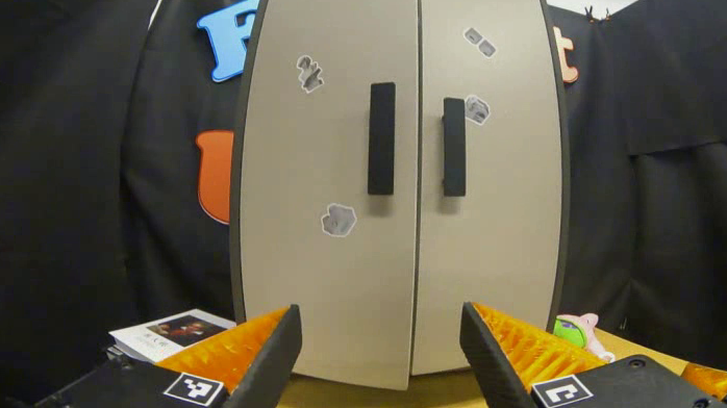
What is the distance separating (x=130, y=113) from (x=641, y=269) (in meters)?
1.881

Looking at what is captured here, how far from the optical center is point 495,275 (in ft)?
1.429

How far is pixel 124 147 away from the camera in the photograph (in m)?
0.817

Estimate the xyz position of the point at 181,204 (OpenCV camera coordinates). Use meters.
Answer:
(-0.539, 0.017, 0.884)

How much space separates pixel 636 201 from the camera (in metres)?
0.958

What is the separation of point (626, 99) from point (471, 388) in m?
1.209

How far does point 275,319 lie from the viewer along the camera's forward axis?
5.27 inches

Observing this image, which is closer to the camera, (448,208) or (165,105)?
(448,208)

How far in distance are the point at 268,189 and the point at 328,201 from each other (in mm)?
91

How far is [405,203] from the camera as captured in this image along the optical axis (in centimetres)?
40.6

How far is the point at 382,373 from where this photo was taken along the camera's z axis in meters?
0.434

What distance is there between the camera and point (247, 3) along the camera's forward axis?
36.02 inches

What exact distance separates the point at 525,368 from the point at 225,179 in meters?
0.956

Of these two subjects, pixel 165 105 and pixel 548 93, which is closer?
pixel 548 93

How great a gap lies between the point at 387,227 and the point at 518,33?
1.330ft

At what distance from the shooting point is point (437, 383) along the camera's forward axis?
0.556 meters

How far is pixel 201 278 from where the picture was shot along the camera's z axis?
2.972 ft

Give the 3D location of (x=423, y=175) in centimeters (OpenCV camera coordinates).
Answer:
(7.6, -4.0, 41.4)

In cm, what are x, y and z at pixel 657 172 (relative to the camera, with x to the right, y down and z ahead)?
(101.5, -8.5, 81.8)

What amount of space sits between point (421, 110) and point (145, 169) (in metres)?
0.859
